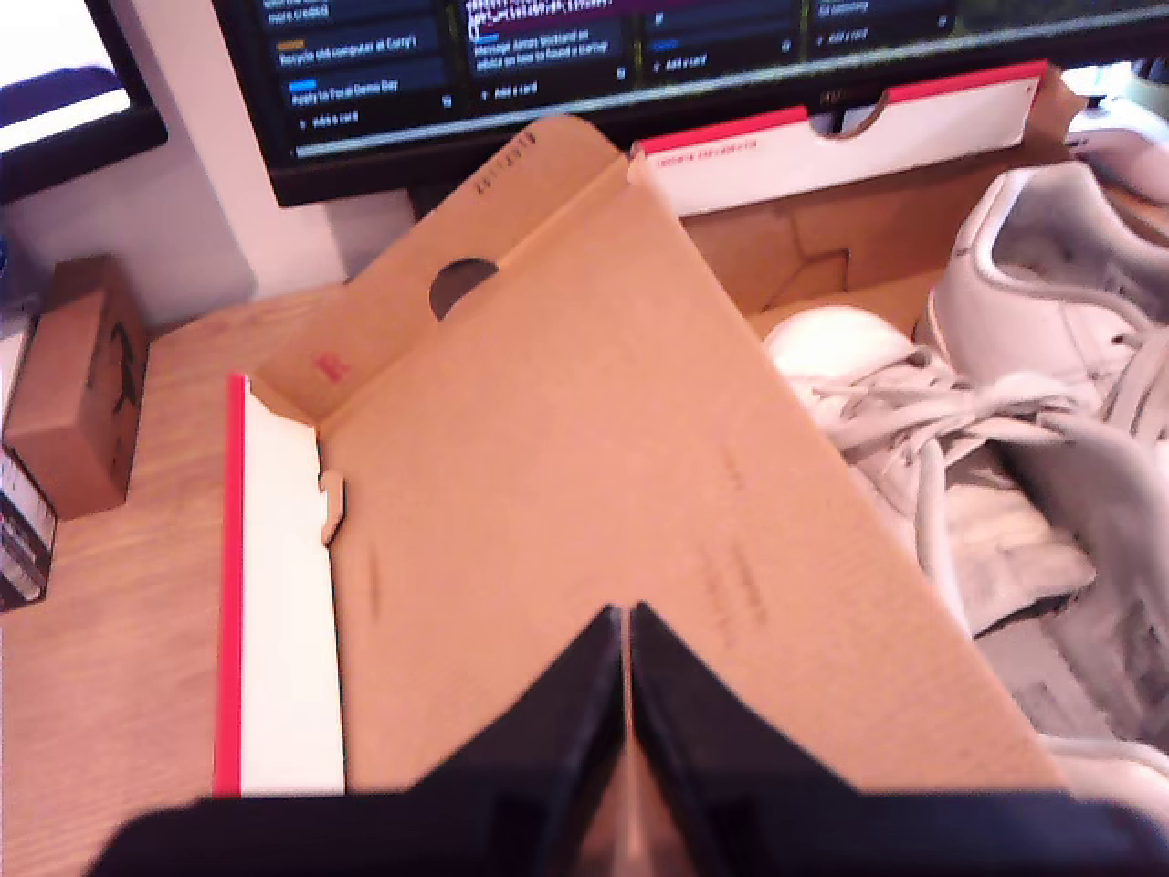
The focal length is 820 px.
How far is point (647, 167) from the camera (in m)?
0.354
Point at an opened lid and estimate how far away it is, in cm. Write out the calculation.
Position in the image: (603, 475)
Endpoints: (348, 760), (821, 435)
Size in pixels = √((821 − 348)² + (760 − 435)²) = 574 px
Actual size ≈ 18.9 cm
Depth = focal length × actual size ÷ size in pixels = 820 × 18.9 ÷ 574 = 27.0 cm
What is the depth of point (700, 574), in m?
0.234
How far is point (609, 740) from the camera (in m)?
0.106
